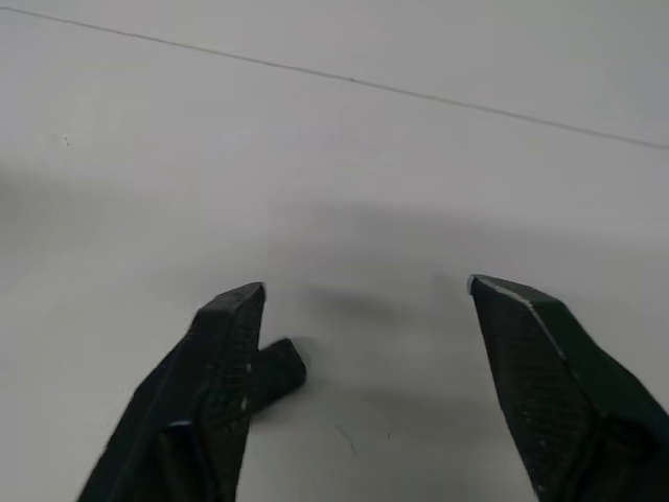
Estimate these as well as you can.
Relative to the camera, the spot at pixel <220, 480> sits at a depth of 2.6 inches.
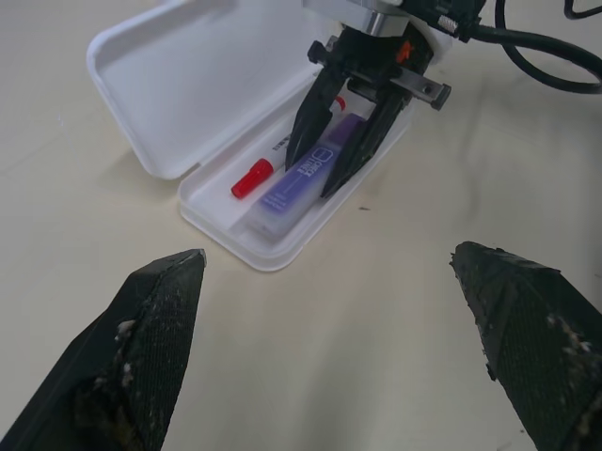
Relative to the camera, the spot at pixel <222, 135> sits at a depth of 10.5 inches.
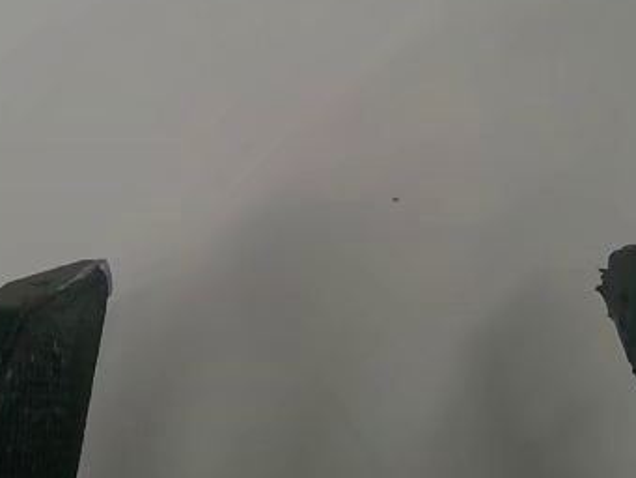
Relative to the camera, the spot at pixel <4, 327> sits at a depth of 2.8 inches.
